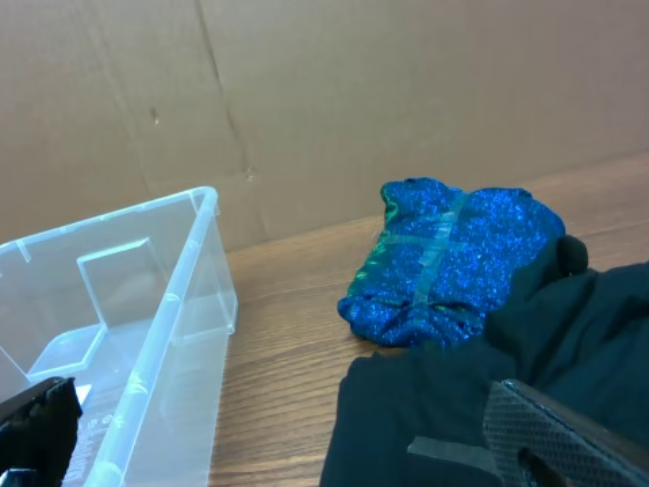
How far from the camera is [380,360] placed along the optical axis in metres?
0.341

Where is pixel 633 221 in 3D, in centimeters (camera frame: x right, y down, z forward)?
(31.2, -2.3, 47.5)

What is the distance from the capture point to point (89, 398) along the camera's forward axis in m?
0.404

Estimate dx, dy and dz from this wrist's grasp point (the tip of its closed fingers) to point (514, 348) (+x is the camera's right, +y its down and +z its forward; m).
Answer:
(0.129, 0.032, 0.195)

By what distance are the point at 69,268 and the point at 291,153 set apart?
1.043 feet

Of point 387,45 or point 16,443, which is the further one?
point 387,45

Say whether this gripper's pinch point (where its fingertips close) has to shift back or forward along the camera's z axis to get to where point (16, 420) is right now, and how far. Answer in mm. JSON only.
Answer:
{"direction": "back", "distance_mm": 25}

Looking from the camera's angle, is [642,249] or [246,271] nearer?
[642,249]

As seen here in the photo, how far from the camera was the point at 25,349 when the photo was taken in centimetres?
46.5

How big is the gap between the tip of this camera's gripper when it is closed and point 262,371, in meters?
0.313

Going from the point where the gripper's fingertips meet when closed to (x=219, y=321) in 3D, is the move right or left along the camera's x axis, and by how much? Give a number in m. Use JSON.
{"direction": "left", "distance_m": 0.092}

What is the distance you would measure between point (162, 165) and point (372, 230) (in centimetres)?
30.6

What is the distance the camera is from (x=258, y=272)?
56.6cm

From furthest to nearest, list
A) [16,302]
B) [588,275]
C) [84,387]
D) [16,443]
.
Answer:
[16,302] → [84,387] → [588,275] → [16,443]

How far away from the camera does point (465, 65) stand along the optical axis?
0.572 meters

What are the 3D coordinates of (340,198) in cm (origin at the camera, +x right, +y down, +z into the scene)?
(2.1, -6.5, 63.4)

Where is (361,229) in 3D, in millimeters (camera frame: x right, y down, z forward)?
(49, -19, 605)

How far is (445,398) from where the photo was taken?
0.930ft

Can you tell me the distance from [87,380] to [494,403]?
44.9 cm

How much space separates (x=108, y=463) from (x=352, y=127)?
1.717 feet

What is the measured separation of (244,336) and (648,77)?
59.1 cm

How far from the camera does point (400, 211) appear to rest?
48.7 centimetres

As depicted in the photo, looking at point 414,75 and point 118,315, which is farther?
point 414,75

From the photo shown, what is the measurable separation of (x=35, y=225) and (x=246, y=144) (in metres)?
0.352

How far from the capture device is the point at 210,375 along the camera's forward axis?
355 millimetres

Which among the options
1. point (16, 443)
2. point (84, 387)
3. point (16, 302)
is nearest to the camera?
point (16, 443)

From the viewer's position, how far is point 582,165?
0.620 meters
